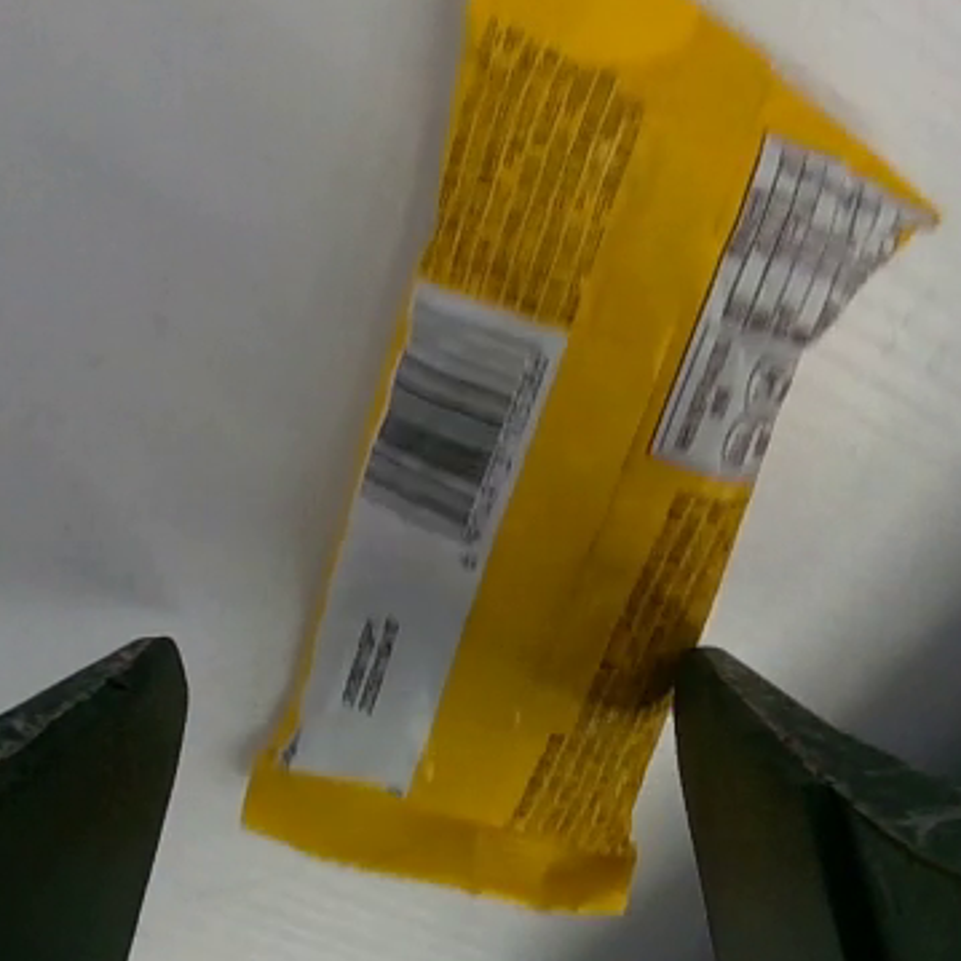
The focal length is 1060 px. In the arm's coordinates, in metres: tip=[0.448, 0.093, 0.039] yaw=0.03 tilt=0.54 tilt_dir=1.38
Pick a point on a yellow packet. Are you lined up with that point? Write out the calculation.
Yellow packet: at (657, 226)
Spot straight below the gripper: (422, 661)
Error right in the image ≈ 0.030 m
Error up in the image ≈ 0.060 m
Image right, in the arm's axes = (cos(yaw), sin(yaw)) = (cos(0.03), sin(0.03)) = (1.000, 0.030)
Image up, in the arm's axes = (-sin(yaw), cos(yaw)) = (-0.030, 1.000)
Move = error right * image right + error up * image up = 0.030 * (1.000, 0.030) + 0.060 * (-0.030, 1.000) = (0.028, 0.061) m
New position = tip + move = (0.448, 0.093) + (0.028, 0.061) = (0.476, 0.154) m
Length of the move = sqrt(0.028^2 + 0.061^2) = 0.067 m
Lined up (within 0.02 m)? 0.067 >= 0.02, so no
